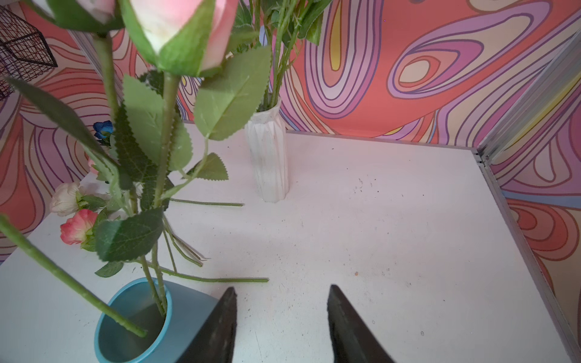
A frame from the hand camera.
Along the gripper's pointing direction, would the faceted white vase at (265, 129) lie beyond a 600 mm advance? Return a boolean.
false
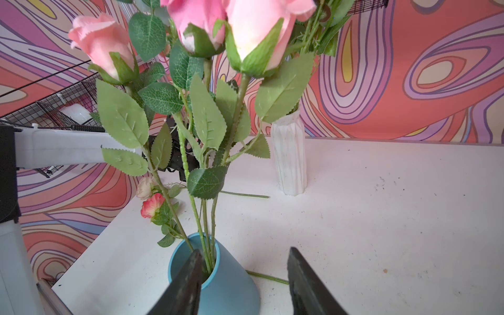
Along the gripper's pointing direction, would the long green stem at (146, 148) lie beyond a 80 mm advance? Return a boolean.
true
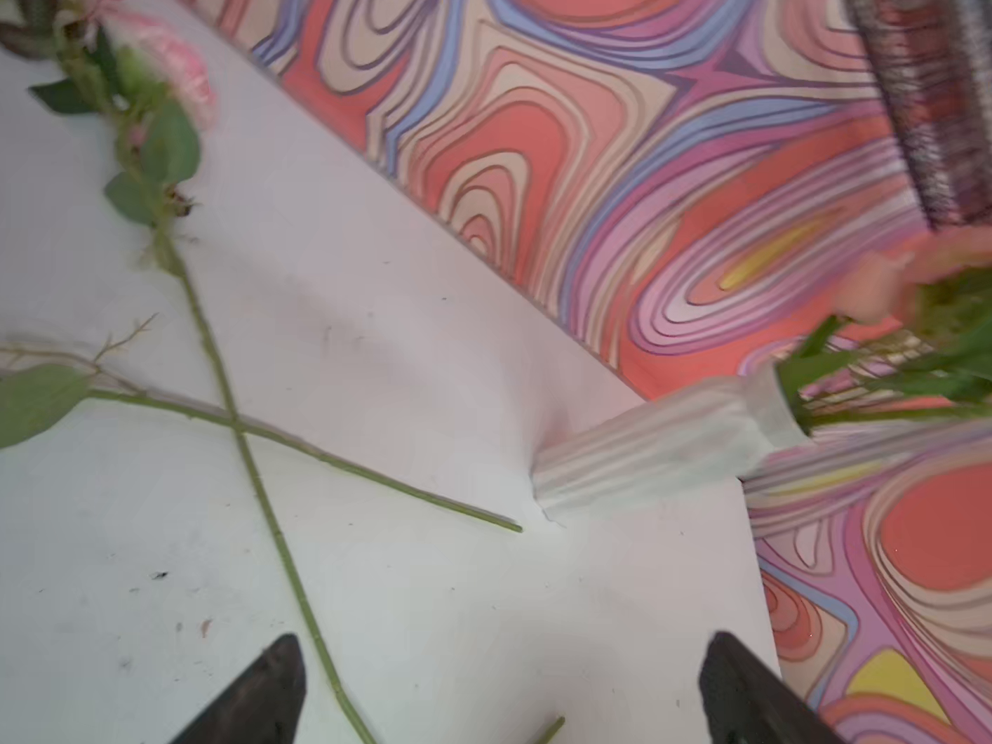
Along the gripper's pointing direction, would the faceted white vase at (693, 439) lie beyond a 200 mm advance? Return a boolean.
true
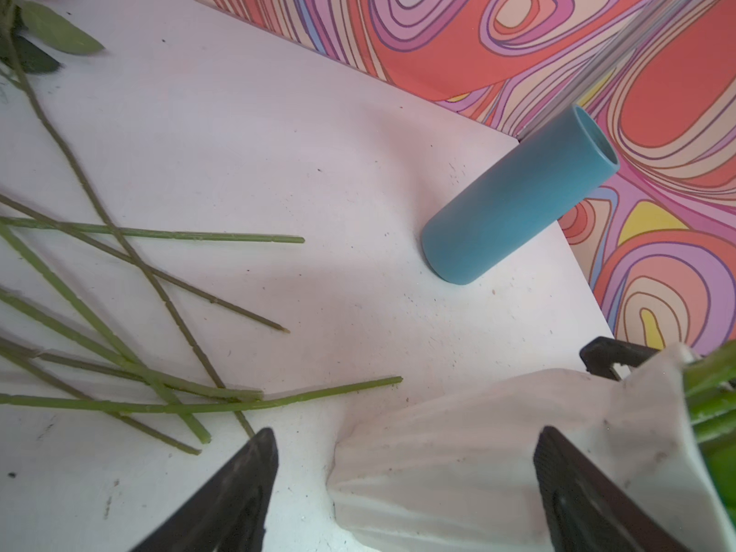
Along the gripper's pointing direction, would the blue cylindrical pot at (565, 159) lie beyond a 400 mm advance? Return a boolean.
false
